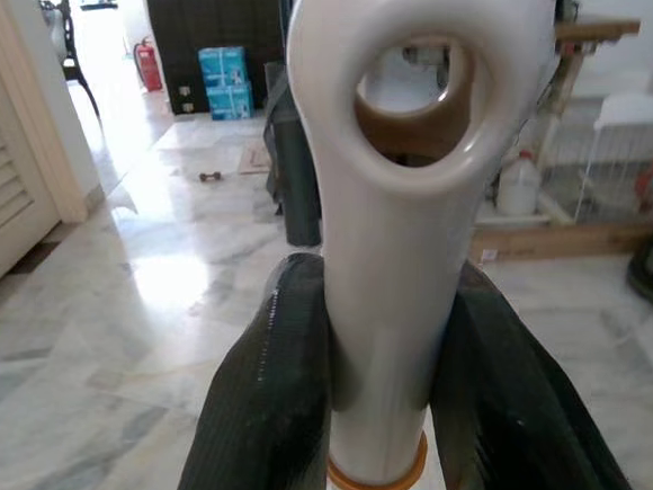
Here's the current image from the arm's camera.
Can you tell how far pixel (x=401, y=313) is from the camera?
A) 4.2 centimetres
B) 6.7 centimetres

B) 6.7 centimetres

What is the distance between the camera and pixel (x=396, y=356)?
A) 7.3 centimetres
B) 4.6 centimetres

A) 7.3 centimetres

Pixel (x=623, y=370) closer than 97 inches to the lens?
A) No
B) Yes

B) Yes

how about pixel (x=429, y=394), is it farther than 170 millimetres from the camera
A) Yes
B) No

B) No

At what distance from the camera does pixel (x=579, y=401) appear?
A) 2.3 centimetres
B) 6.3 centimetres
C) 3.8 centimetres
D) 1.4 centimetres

B) 6.3 centimetres

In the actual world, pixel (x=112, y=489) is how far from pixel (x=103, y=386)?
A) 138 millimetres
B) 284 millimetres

B) 284 millimetres

